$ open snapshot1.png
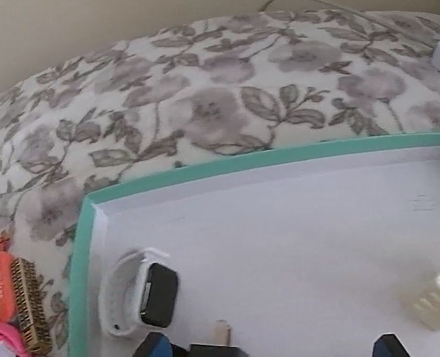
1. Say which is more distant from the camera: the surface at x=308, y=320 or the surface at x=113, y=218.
surface at x=113, y=218
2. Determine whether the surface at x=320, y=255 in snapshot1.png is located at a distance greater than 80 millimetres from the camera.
yes
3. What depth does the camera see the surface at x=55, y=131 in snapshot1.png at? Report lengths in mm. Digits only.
350
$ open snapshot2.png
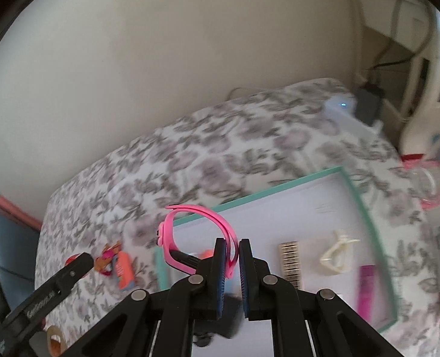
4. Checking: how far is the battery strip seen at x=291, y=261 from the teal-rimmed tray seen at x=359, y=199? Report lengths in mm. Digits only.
123
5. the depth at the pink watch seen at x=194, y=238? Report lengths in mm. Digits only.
275
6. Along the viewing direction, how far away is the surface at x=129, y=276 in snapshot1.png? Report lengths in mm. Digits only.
210
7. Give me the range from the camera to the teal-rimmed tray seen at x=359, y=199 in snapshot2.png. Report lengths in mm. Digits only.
192
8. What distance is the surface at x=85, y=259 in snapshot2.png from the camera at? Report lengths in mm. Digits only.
144
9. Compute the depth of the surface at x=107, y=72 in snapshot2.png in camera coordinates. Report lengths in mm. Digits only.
360
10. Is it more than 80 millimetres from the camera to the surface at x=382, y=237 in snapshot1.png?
yes
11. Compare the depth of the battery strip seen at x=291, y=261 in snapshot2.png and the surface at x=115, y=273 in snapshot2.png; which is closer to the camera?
battery strip seen at x=291, y=261 in snapshot2.png
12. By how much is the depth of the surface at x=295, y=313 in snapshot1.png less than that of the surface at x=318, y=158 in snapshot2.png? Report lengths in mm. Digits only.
95
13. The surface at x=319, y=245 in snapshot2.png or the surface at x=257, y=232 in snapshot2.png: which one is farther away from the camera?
surface at x=257, y=232 in snapshot2.png
